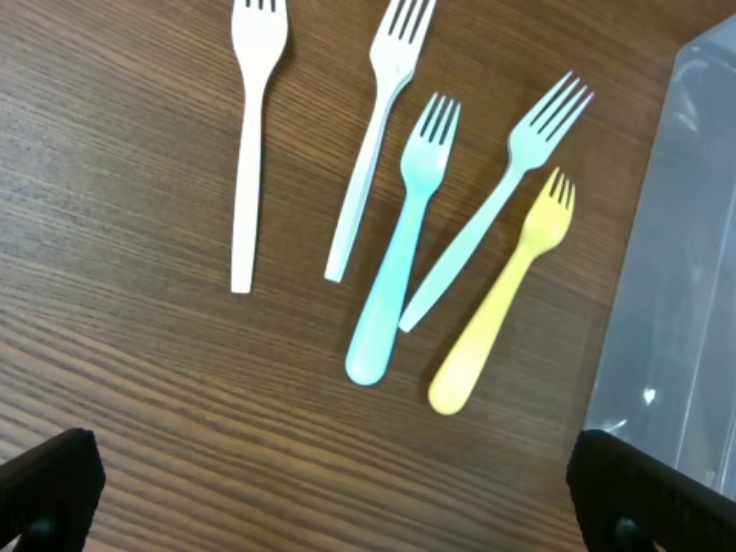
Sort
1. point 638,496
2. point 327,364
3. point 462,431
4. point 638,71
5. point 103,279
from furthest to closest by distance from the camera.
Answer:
point 638,71 > point 462,431 > point 327,364 > point 103,279 > point 638,496

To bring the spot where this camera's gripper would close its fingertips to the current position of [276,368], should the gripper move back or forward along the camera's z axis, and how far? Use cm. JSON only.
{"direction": "forward", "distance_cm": 15.3}

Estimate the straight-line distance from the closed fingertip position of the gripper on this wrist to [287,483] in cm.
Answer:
16.9

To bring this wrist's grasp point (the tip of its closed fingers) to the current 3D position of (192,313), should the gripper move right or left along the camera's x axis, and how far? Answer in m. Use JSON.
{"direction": "left", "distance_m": 0.079}

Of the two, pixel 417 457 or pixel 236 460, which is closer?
pixel 236 460

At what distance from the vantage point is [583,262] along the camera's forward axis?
12.18 inches

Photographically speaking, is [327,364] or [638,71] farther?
[638,71]

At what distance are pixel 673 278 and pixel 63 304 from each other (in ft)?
1.161

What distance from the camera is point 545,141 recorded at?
0.301 m

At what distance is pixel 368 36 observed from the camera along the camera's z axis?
277 mm

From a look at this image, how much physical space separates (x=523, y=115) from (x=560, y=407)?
0.572ft

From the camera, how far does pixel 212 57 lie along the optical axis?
0.817 ft

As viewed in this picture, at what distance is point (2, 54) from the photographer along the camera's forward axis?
21.9 centimetres

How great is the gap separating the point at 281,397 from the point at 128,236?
108 mm

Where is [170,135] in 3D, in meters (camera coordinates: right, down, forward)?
(-0.097, -0.069, 0.240)

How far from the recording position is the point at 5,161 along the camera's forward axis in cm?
21.6

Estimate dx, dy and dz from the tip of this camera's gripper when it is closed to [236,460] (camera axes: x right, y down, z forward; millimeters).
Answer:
(-58, 56, 144)

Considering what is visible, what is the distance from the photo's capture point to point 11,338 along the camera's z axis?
21.2cm

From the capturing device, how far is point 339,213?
26.4cm

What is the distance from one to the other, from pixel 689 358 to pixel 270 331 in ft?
0.883

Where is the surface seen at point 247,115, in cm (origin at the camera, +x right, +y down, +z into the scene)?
(-6.0, -8.0, 24.6)

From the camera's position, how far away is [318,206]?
0.261m

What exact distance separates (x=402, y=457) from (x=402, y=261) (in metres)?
0.104

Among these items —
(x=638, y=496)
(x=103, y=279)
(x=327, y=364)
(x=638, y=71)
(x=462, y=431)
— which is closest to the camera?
(x=638, y=496)

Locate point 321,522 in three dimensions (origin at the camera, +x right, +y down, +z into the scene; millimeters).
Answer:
(-24, 124, 249)

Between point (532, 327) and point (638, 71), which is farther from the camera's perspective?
point (638, 71)

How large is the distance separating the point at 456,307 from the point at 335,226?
8.2 cm
